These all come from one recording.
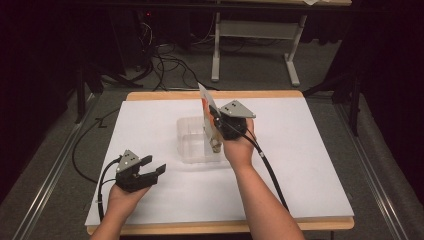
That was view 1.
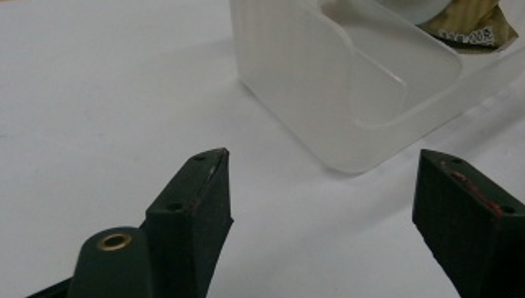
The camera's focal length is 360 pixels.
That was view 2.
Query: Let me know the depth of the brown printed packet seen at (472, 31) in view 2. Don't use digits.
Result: Twenty-three centimetres.
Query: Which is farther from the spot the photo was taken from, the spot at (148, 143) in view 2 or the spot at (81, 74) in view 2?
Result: The spot at (81, 74) in view 2.
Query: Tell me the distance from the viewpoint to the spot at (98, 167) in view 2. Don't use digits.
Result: Twenty-one centimetres.
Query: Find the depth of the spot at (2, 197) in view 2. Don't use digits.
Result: Twenty centimetres.
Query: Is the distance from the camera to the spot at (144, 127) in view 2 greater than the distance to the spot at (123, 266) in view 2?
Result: Yes.
